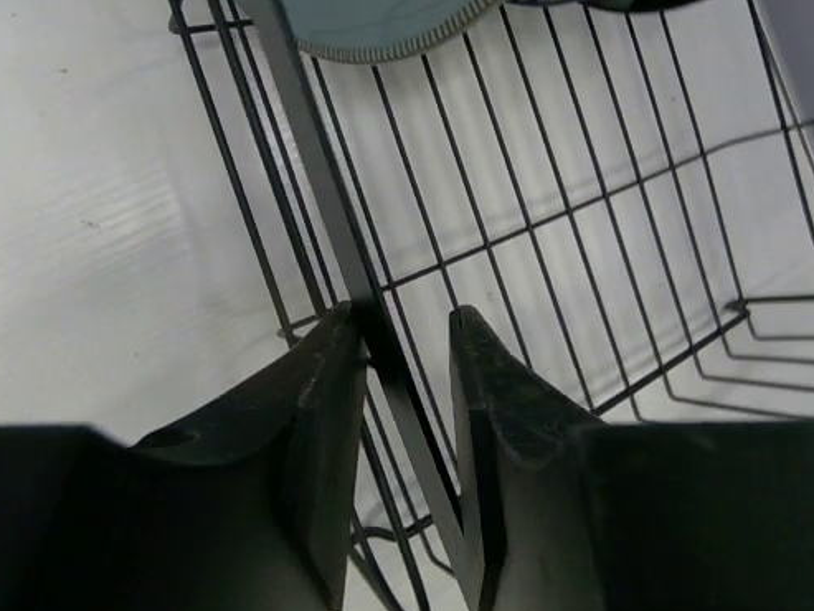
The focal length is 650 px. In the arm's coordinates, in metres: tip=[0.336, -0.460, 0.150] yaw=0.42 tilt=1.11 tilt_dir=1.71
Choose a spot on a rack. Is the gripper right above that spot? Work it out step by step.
Rack: at (547, 170)
Going straight down, the gripper lands at: (267, 328)
Error right in the image: about 0.140 m
Error up in the image: about 0.081 m
Image right, in the arm's axes = (cos(yaw), sin(yaw)) = (cos(0.42), sin(0.42)) = (0.913, 0.408)
Image up, in the arm's axes = (-sin(yaw), cos(yaw)) = (-0.408, 0.913)
Move = error right * image right + error up * image up = 0.140 * (0.913, 0.408) + 0.081 * (-0.408, 0.913) = (0.095, 0.131) m
Goal = tip + move = (0.336, -0.460) + (0.095, 0.131) = (0.431, -0.329) m
Distance to move = sqrt(0.095^2 + 0.131^2) = 0.162 m
Lined up (within 0.02 m)? 0.162 >= 0.02, so no
